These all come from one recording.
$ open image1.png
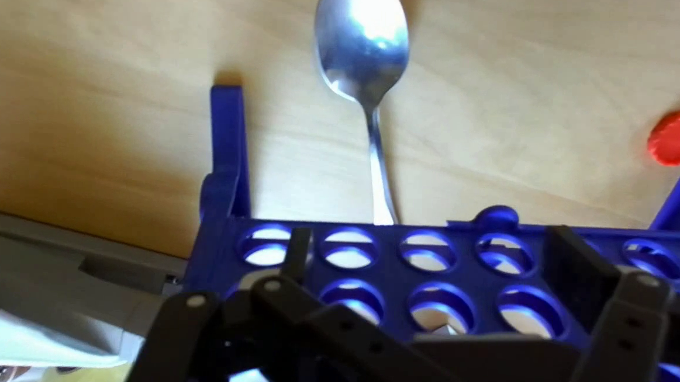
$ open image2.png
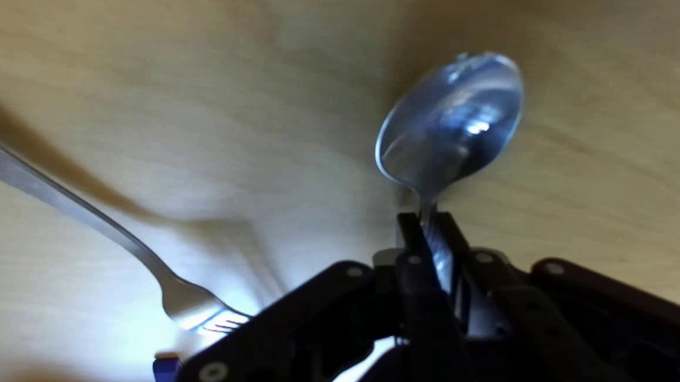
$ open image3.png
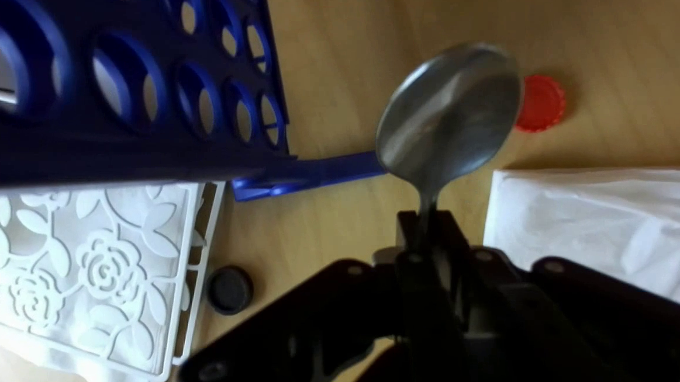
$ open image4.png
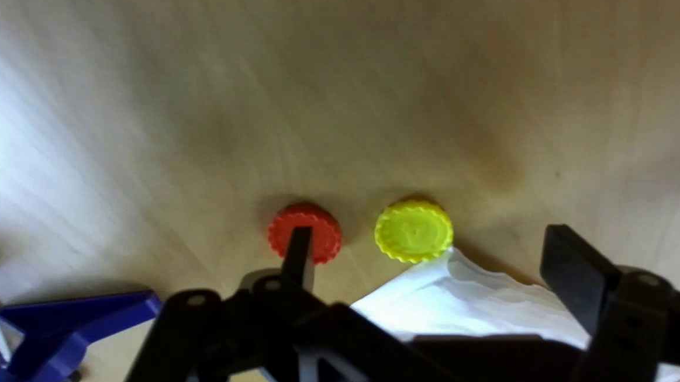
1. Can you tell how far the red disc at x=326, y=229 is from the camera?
182 millimeters
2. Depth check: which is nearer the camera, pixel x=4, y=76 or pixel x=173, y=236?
Pixel x=4, y=76
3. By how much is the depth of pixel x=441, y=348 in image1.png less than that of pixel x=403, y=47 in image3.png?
165 millimeters
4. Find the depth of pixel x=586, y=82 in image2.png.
129 millimeters
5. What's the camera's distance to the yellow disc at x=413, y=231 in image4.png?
178 millimeters
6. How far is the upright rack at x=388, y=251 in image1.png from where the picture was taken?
164 millimeters
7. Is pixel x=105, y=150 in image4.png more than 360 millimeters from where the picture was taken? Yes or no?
No
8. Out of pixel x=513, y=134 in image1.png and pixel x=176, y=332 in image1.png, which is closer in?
Pixel x=176, y=332 in image1.png
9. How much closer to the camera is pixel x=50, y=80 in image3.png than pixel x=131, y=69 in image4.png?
62 millimeters
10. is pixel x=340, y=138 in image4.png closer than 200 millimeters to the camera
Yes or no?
Yes
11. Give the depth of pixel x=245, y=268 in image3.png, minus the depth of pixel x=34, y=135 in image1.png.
58 millimeters
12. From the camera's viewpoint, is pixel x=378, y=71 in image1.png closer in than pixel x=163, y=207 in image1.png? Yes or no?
Yes
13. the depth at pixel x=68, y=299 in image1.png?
241 millimeters
